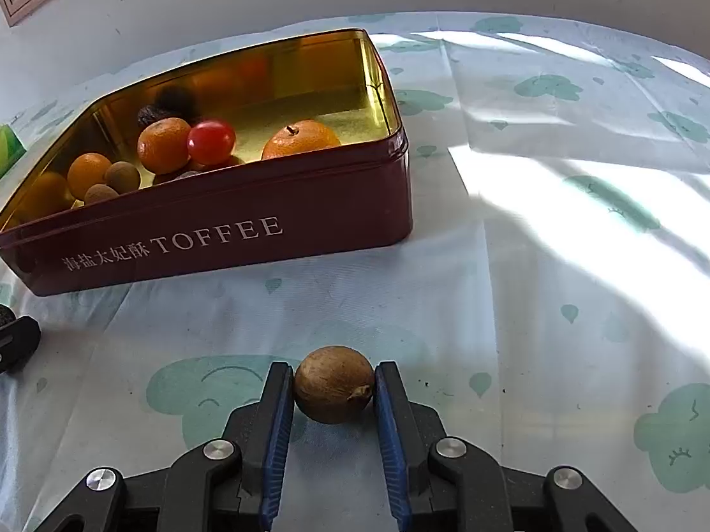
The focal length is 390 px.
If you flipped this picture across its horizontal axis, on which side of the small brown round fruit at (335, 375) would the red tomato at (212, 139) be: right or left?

left

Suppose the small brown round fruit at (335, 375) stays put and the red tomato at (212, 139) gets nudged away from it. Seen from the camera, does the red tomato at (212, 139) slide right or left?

left

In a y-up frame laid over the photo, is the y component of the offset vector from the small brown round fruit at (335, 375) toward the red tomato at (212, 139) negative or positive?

positive

